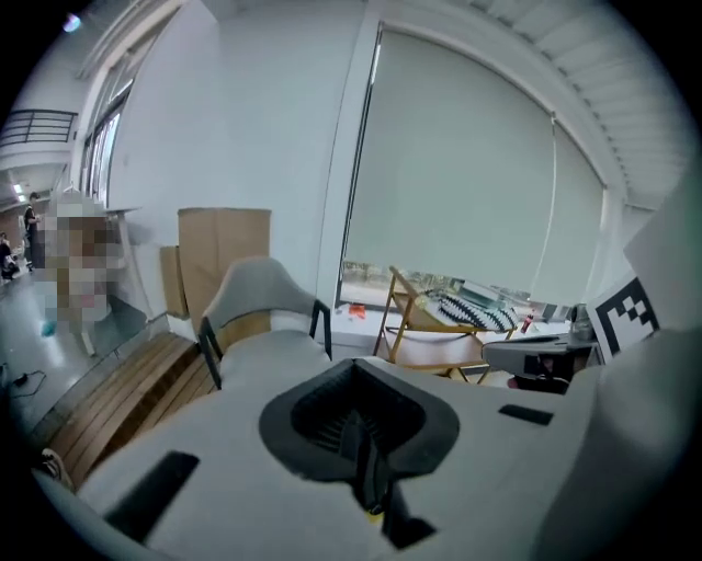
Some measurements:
Q1. How far is it from the spot at [351, 139] over to the spot at [372, 313]? (in cm) Reply in plain English.
A1. approx 103.9 cm

Q2. ok so the spot at [275, 213] and the spot at [264, 361], which one is further away from the camera in this shot
Reply in plain English.
A2. The spot at [275, 213], I'd say.

Q3. Tell me how far into the scene the spot at [351, 262] sits, measured from the camera. (in cm) Reply in plain English.
A3. 108.3 cm, roughly.

Q4. Is the distance from the camera to the spot at [316, 288] greater than the distance to the spot at [372, 313]? True or false?
A4. false

